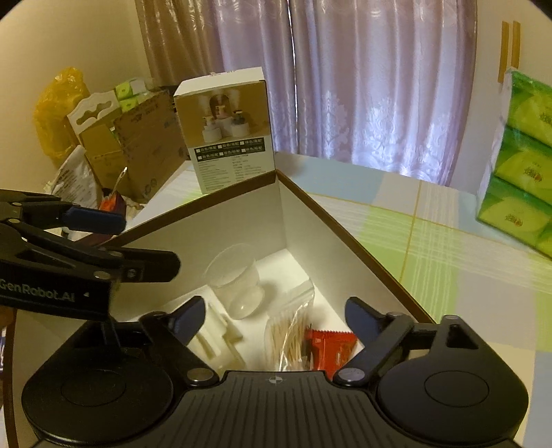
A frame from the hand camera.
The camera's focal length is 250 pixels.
**Determine whether the white product box is positioned at a distance of less than 60cm from the camera. (yes/no)**
yes

**Is a white plastic holder in the frame? (yes/no)**
yes

**Depth comparison between pixel <393, 163> and pixel <129, 216>: which is farther?**
pixel <393, 163>

**By how much does the camera's distance to pixel <443, 164> exceed its distance to the red packet at <331, 348> (centimetres)?**
81.7cm

**Looking at this photo, what's the depth of pixel <149, 84> (centimetres)?**
100.2cm

